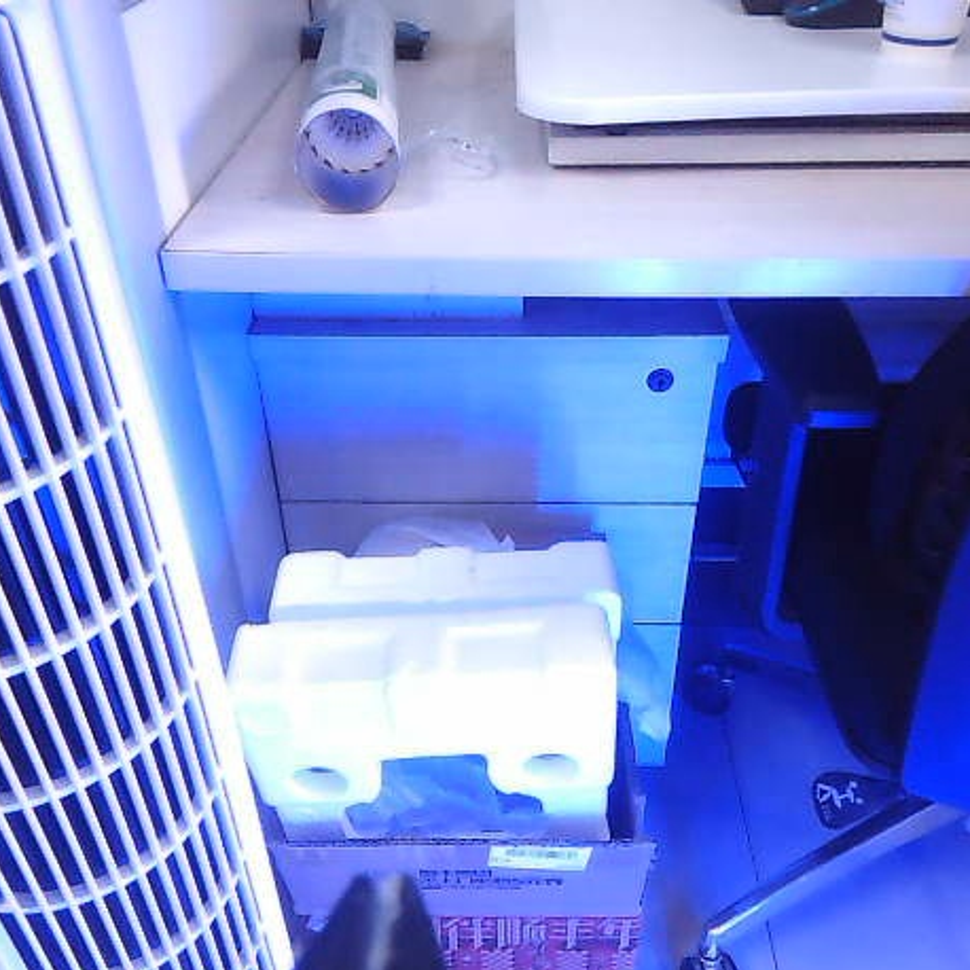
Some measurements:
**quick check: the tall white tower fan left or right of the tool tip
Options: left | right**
left

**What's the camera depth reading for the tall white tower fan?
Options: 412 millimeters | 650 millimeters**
412 millimeters

